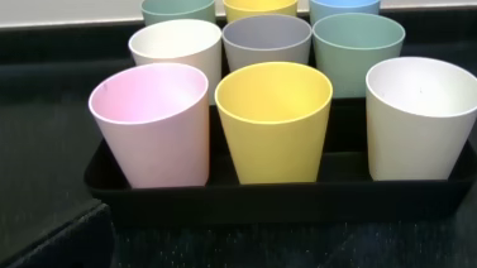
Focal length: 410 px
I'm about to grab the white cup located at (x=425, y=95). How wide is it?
I'd say 6.5 centimetres.
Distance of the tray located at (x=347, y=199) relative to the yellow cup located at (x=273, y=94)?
I'd say 9.0 centimetres.
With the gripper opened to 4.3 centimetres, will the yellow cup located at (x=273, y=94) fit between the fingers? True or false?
False
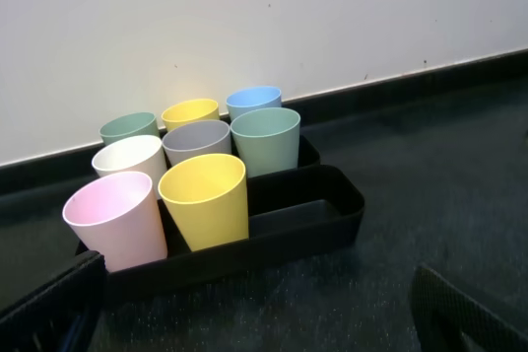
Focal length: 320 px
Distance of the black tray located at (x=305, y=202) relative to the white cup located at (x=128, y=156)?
I'd say 20.5 centimetres.
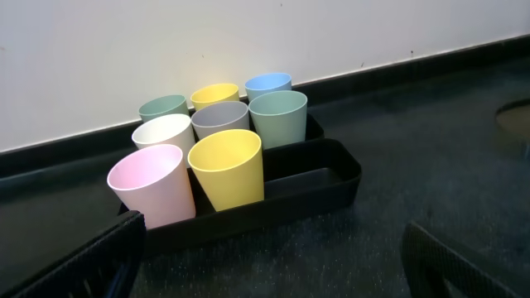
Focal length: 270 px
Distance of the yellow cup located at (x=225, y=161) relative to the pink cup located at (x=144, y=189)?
I'd say 9.3 centimetres.
